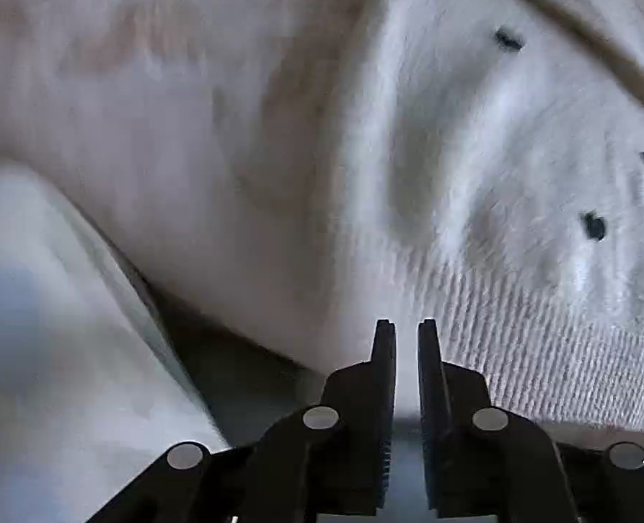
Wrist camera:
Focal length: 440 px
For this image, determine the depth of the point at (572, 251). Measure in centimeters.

Around 21.4 cm.

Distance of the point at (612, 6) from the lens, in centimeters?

33.9 cm, roughly.

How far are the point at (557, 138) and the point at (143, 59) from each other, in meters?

Roughly 0.233 m.

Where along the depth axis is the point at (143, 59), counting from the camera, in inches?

About 6.6 in from the camera.

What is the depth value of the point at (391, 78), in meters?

It's about 0.193 m away.

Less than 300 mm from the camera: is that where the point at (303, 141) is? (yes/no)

yes

